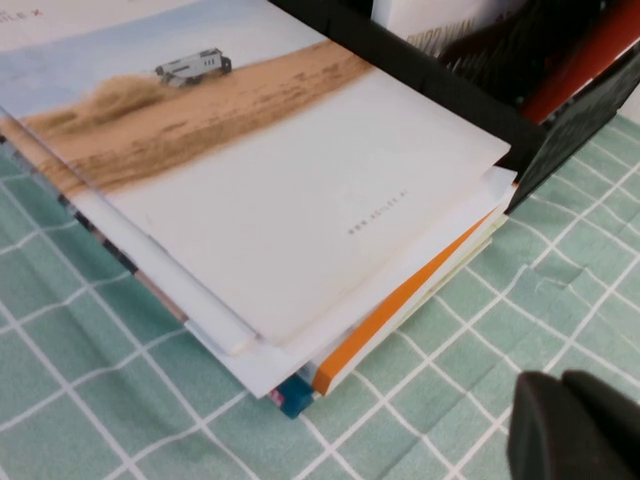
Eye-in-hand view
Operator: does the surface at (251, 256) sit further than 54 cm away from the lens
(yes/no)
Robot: No.
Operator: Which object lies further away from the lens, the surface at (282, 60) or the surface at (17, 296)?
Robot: surface at (282, 60)
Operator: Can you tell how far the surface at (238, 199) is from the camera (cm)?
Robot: 30.1
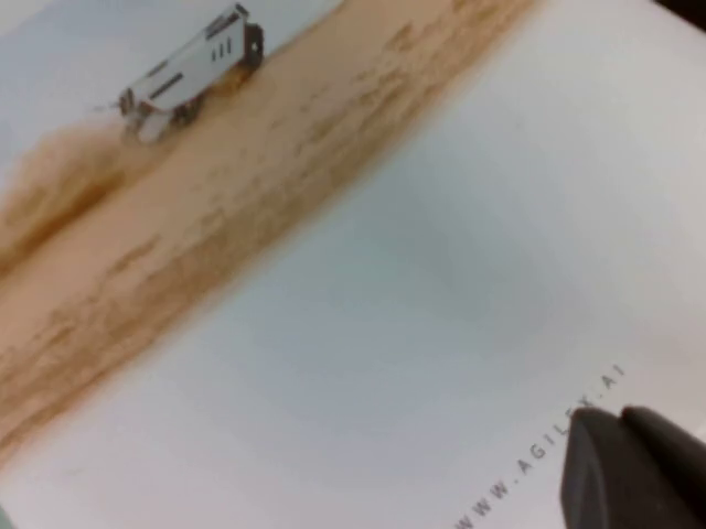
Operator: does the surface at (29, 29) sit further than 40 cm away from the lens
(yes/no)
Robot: No.
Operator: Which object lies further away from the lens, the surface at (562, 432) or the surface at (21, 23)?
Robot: surface at (21, 23)
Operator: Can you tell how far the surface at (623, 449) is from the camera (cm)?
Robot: 9.6
